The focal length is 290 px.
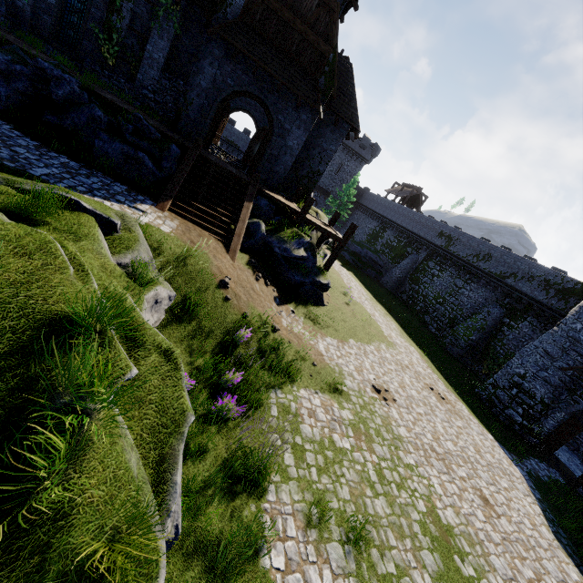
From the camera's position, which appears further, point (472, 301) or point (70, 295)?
point (472, 301)

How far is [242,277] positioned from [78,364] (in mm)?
8044

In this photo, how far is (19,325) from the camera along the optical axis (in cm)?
353

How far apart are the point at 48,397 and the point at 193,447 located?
10.8 feet

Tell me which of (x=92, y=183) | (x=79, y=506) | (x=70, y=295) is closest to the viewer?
(x=79, y=506)

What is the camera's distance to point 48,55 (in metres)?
14.5

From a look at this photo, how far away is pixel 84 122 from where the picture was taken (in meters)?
10.8

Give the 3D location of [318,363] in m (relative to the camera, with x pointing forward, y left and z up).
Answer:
(11.70, -1.08, -2.87)

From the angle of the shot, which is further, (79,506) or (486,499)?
(486,499)

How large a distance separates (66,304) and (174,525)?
3455 millimetres

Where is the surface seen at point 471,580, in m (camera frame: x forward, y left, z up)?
(6.97, -4.30, -6.92)

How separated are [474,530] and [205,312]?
398 inches

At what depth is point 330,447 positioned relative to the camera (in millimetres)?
8117

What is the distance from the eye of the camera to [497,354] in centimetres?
2467

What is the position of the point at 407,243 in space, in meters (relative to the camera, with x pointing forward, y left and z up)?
(40.19, -16.01, 6.59)

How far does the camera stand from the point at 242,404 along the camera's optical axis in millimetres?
7785

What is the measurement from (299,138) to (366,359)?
12532 mm

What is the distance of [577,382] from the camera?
17.4m

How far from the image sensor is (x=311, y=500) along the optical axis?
6461 millimetres

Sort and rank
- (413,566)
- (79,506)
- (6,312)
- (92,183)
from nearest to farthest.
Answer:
(79,506) < (6,312) < (413,566) < (92,183)

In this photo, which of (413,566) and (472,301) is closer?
(413,566)

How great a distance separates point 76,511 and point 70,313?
7.23ft

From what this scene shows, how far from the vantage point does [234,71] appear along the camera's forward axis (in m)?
14.4
